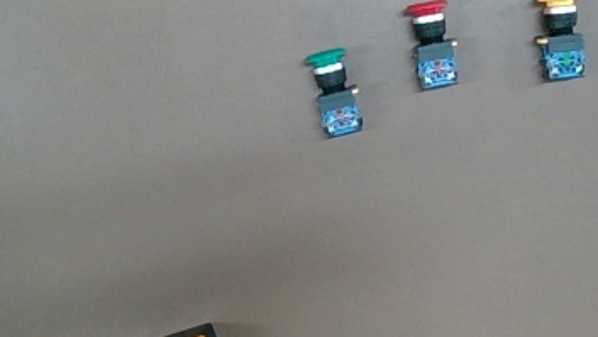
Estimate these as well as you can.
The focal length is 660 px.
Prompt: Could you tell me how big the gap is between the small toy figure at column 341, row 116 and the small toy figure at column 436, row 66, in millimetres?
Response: 55

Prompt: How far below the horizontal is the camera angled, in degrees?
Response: 79

